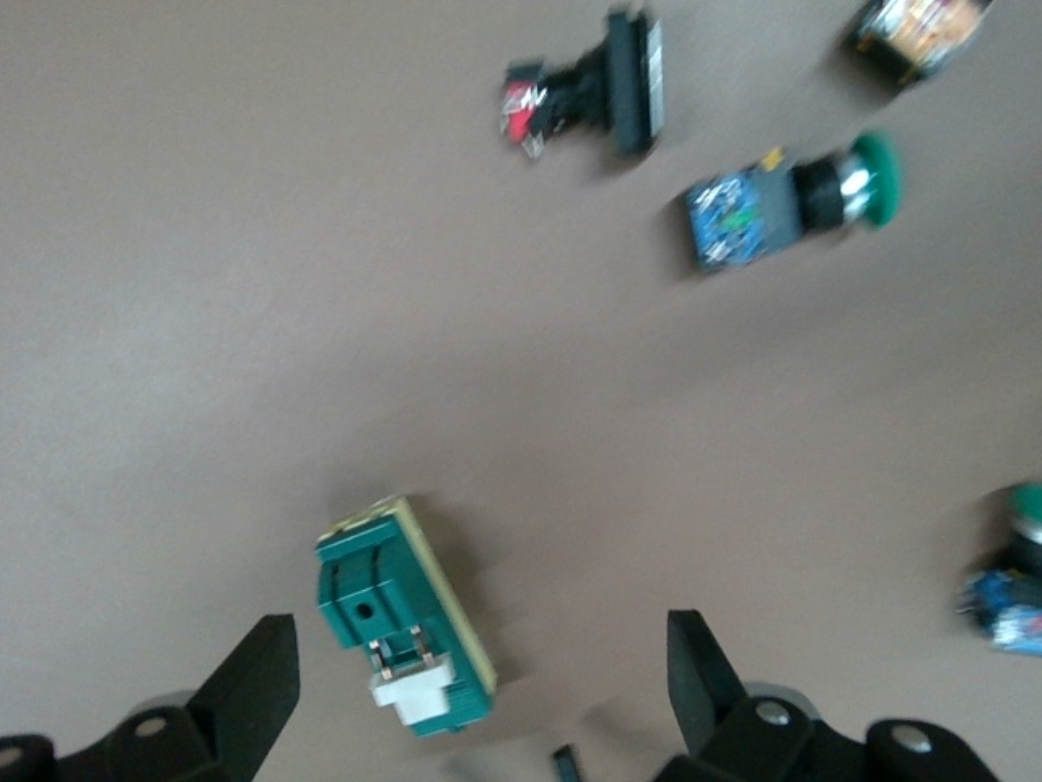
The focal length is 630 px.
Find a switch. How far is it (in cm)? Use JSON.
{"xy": [399, 619], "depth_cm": 28.9}
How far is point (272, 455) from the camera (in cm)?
31.8
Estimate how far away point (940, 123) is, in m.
0.260
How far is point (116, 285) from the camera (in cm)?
29.8
